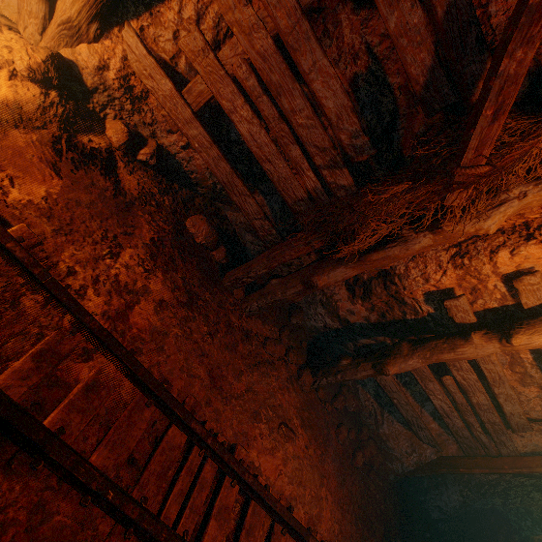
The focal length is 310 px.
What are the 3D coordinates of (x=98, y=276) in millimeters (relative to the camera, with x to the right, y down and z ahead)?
(-1470, 41, 2577)

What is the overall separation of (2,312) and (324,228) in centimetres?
280

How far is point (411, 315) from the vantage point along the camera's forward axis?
4.33 meters

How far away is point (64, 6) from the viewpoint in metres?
2.56

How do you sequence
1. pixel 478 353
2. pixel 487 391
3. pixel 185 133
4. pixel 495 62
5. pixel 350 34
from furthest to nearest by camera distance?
pixel 487 391, pixel 478 353, pixel 185 133, pixel 350 34, pixel 495 62

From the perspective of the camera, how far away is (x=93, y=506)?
204 centimetres

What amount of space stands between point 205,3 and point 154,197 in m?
1.94

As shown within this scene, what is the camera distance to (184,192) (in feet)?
13.4

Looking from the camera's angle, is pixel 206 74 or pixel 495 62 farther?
pixel 206 74

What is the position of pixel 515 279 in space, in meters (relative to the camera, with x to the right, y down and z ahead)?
(2.59, 0.08, 3.39)

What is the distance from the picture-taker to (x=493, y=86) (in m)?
2.18

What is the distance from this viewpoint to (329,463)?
14.0 ft

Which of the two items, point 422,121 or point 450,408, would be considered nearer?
point 422,121

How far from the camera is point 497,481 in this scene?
5.76 m

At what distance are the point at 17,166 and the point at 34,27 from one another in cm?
144

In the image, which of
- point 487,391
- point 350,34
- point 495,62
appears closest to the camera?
point 495,62

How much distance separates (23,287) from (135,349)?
94cm

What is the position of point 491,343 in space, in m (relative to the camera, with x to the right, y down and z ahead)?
(2.42, 0.79, 3.52)

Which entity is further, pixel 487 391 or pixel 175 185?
pixel 487 391

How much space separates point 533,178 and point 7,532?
4.22m

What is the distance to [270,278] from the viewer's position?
155 inches

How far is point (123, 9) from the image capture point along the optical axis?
274 centimetres

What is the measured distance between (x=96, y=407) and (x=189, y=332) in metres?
1.06
